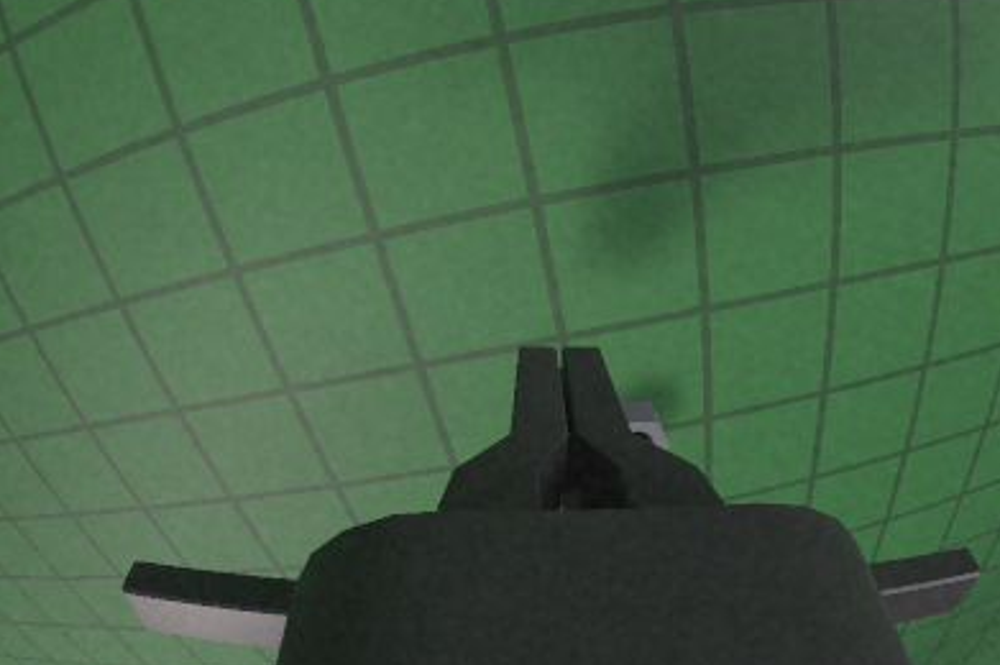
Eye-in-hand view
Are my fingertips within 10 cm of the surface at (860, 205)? Yes
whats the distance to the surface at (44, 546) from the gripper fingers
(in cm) 20.5 cm
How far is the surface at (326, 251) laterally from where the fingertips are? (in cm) Left 4.8 cm
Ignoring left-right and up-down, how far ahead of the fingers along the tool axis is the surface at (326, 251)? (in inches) 1.1 in
